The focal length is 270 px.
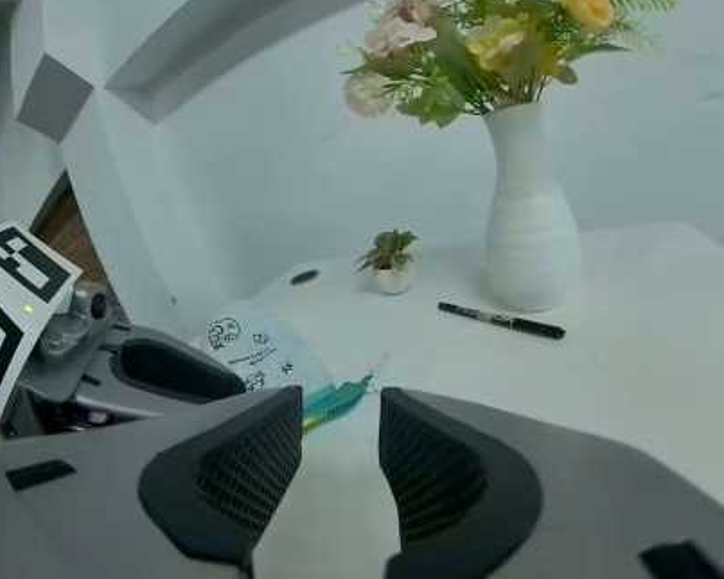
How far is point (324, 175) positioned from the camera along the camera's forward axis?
2.076ft

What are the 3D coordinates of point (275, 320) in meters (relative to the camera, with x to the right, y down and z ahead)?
(-0.105, 0.040, 0.324)

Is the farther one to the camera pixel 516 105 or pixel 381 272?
pixel 381 272

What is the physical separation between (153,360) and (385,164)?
58.4 cm

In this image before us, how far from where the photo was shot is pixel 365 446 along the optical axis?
0.193 m

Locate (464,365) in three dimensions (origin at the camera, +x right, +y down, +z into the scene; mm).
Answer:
(92, 70, 236)

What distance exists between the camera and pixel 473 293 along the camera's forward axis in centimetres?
33.1

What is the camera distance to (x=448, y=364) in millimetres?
245

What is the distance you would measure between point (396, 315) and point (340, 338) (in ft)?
0.247

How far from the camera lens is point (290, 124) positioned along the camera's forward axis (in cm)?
58.2

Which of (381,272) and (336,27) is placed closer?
(381,272)

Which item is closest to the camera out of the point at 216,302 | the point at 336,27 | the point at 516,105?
the point at 516,105

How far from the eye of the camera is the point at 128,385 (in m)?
0.120

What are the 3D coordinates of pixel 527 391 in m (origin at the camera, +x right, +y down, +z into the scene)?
(0.127, 0.081, 0.190)

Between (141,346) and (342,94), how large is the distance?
62.1 cm

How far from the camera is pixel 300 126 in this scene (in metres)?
0.581

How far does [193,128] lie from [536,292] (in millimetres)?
911

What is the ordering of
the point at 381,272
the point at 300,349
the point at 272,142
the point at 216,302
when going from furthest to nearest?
the point at 216,302 → the point at 272,142 → the point at 381,272 → the point at 300,349

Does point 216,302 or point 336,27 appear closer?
point 336,27

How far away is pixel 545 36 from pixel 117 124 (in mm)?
975

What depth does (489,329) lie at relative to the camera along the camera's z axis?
26.6 centimetres

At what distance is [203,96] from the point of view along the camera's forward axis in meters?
0.578

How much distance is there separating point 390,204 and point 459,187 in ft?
0.544
